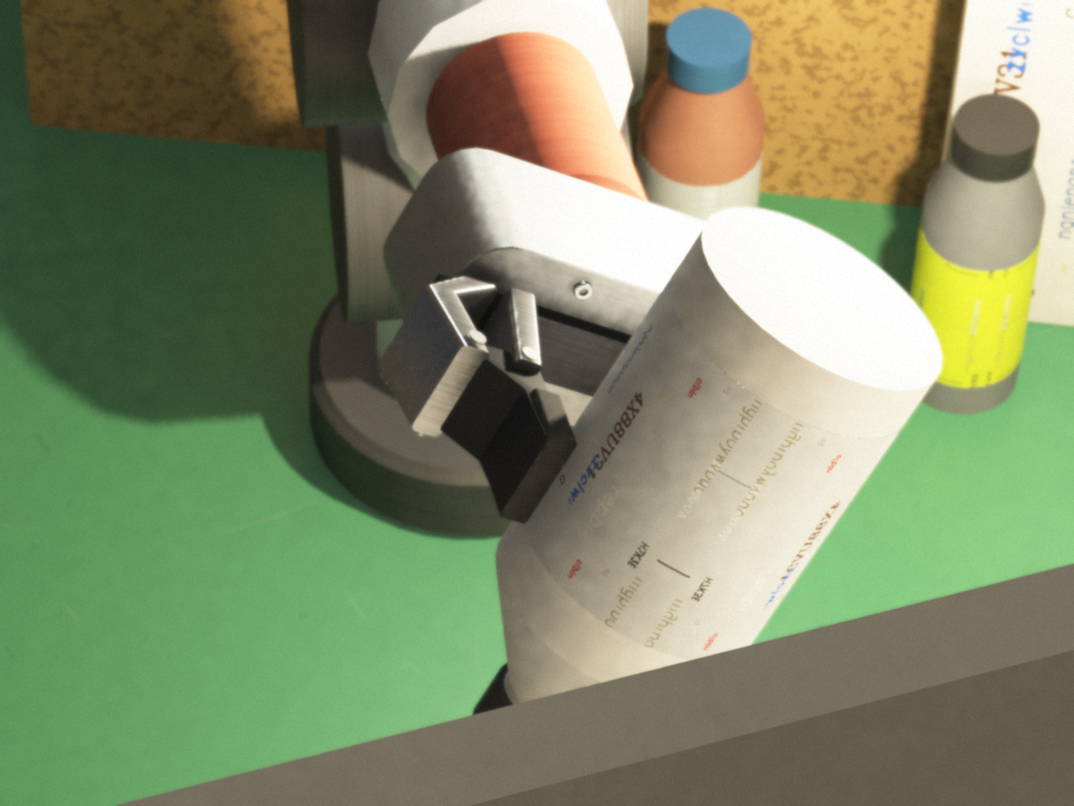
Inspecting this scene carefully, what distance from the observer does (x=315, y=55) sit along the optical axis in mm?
1207

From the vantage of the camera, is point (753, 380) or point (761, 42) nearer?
point (753, 380)

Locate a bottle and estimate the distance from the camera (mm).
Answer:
(711, 458), 1007 mm

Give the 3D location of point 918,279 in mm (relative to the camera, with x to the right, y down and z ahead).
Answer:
(136, -44, 1551)

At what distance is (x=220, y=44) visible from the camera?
162.3 centimetres

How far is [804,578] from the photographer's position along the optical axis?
1.53 m

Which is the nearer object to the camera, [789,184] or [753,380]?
[753,380]

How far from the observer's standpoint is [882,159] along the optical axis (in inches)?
64.36

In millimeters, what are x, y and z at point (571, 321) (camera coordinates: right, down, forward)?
(9, -20, 1090)

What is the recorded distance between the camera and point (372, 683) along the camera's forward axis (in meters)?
1.50

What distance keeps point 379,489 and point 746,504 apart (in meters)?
0.53

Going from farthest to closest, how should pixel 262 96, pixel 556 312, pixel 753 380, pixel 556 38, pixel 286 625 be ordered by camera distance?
pixel 262 96 → pixel 286 625 → pixel 556 38 → pixel 556 312 → pixel 753 380

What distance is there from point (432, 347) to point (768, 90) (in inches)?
22.84

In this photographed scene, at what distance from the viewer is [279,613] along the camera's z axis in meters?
1.51

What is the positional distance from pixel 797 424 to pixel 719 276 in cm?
3.8

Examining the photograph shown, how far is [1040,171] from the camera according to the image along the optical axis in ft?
5.10

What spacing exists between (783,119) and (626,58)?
1.343ft

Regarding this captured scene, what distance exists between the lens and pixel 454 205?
3.586ft
